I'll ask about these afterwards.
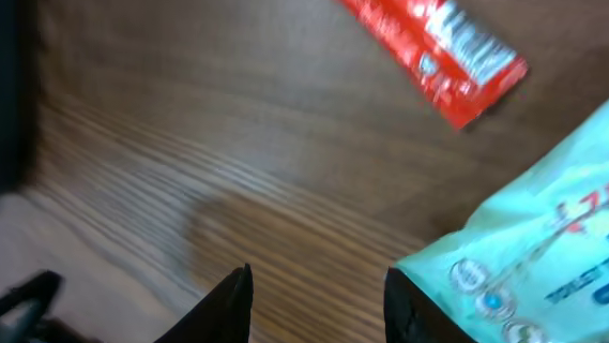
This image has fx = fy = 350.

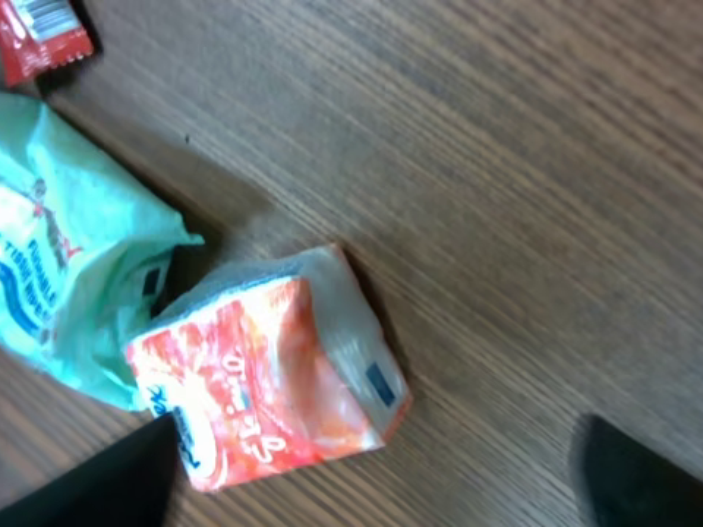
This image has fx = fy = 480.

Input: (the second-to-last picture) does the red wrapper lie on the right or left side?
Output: Right
